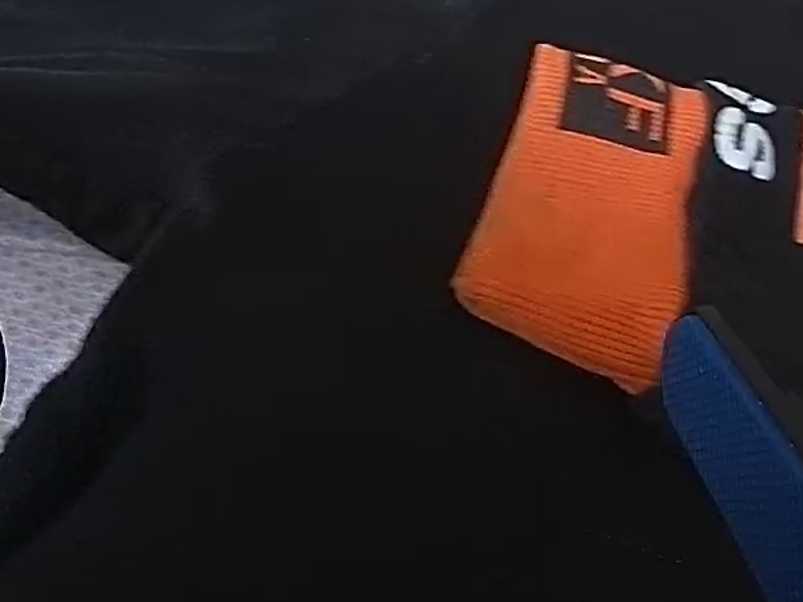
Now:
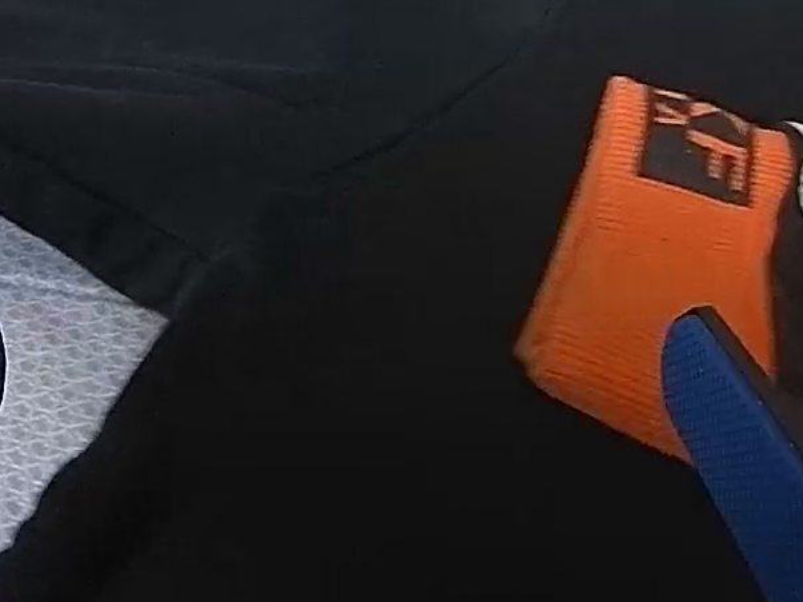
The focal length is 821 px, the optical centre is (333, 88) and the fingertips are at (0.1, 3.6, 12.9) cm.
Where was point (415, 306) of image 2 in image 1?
[357, 245]
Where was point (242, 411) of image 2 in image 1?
[200, 337]
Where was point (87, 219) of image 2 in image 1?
[65, 182]
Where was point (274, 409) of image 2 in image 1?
[229, 334]
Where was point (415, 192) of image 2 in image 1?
[357, 149]
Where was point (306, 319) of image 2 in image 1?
[257, 257]
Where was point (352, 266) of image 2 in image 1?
[299, 211]
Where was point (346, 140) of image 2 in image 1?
[294, 106]
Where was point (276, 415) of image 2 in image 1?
[231, 340]
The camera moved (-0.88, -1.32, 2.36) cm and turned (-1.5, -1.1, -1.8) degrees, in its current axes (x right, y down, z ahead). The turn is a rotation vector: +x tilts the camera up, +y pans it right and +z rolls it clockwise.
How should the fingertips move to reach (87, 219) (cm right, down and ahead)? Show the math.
In image 1: (65, 182)
Lens distortion: small
Corrected for the turn = (65, 182) rotated by (1.5, 1.1, 1.8) degrees = (81, 152)
Disparity in y = 152 - 219 = -67 px
Pixels from centre = 152 - 88 = 64 px
Depth = (focal length · move down - pixels from centre · move ahead) / disparity = (821 · (-1.32) - 64 · 2.36) / (-67) = (-1083.72 - 151.04) / (-67) = -1234.76 / (-67) = 18.4 cm
Right of the camera ≈ -5.8 cm
Down from the camera ≈ 3.1 cm
From the fingertips = (right, down, depth) - fingertips = (-5.8, 3.1, 18.4) - (0.1, 3.6, 12.9) = (-5.9, -0.5, 5.5) cm
Between the fingers? no
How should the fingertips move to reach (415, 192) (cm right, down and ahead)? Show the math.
In image 1: (357, 149)
Lens distortion: small
Corrected for the turn = (357, 149) rotated by (1.5, 1.1, 1.8) degrees = (371, 128)
Disparity in y = 128 - 192 = -64 px
Pixels from centre = 128 - 88 = 40 px
Depth = (focal length · move down - pixels from centre · move ahead) / disparity = (821 · (-1.32) - 40 · 2.36) / (-64) = (-1083.72 - 94.4) / (-64) = -1178.12 / (-64) = 18.4 cm
Right of the camera = (x - centre x) · depth / focal length = (415 - 333) · 18.4 / 821 = 1.8 cm
Down from the camera = (y - centre y) · depth / focal length = (192 - 88) · 18.4 / 821 = 2.3 cm
From the fingertips = (right, down, depth) - fingertips = (1.8, 2.3, 18.4) - (0.1, 3.6, 12.9) = (1.7, -1.3, 5.5) cm
Between the fingers? no
